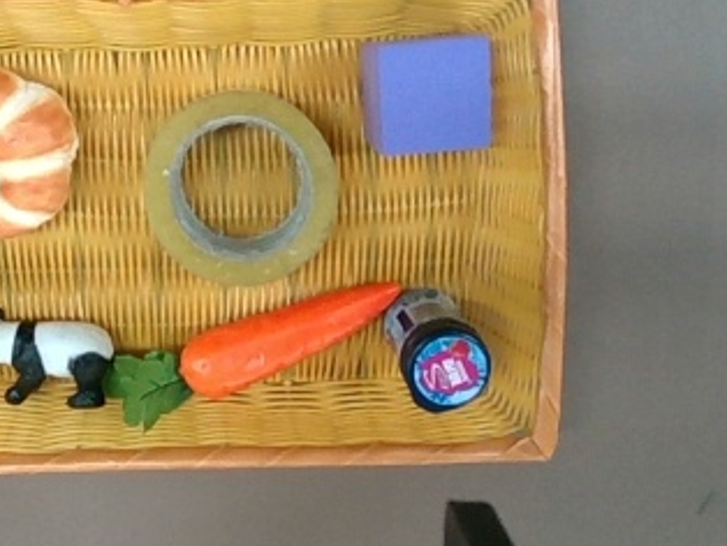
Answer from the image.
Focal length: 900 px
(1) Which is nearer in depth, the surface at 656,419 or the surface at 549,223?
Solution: The surface at 549,223.
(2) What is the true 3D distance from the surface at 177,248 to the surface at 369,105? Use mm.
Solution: ~139 millimetres.
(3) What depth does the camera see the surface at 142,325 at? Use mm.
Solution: ~564 millimetres.
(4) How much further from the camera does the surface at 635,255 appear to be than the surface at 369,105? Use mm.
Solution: ~89 millimetres.
